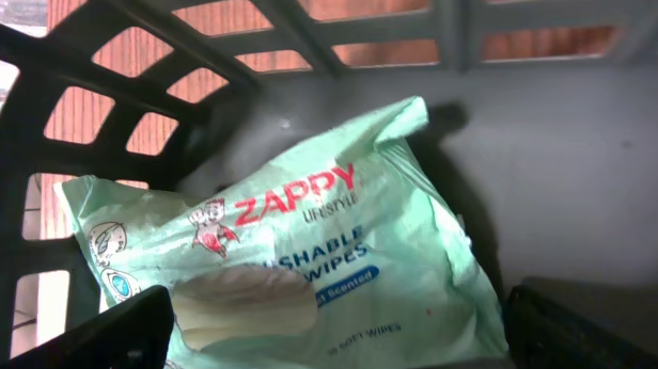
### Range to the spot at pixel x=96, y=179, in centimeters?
11.1 centimeters or so.

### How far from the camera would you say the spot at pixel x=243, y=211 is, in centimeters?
8.5 centimeters.

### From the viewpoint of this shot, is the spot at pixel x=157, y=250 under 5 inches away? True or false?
True.

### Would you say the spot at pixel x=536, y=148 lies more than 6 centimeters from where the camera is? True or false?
True.

